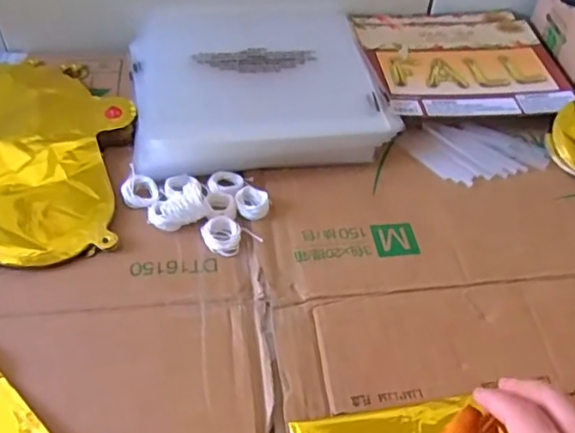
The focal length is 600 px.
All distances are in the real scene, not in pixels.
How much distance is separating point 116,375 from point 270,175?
0.217m

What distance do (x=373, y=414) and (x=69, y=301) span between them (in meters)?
0.223

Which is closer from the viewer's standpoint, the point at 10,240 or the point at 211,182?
the point at 10,240

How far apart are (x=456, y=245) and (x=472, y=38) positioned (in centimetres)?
29.0

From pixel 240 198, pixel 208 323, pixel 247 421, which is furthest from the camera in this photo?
pixel 240 198

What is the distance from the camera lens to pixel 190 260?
45.7cm

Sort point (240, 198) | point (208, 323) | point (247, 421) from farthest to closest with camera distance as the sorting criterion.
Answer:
point (240, 198) → point (208, 323) → point (247, 421)

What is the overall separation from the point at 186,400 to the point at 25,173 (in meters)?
0.246

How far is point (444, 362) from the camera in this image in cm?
40.8

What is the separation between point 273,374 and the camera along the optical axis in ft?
1.309

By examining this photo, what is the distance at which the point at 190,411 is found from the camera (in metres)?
0.377

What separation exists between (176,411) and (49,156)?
0.846ft

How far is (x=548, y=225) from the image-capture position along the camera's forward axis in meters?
0.502

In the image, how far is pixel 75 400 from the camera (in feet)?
1.227

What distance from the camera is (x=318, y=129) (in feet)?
1.707

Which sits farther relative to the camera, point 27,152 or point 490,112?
point 490,112

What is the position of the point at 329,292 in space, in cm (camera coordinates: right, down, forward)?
(3.0, 5.5, 43.8)

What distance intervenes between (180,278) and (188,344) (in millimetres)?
57

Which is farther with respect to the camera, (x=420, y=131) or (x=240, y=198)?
(x=420, y=131)

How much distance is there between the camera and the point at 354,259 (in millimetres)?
463

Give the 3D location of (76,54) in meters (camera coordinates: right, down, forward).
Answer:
(-0.239, -0.184, 0.690)

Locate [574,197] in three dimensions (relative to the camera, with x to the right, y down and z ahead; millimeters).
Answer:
(249, -17, 524)

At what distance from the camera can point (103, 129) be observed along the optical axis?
53.5 cm
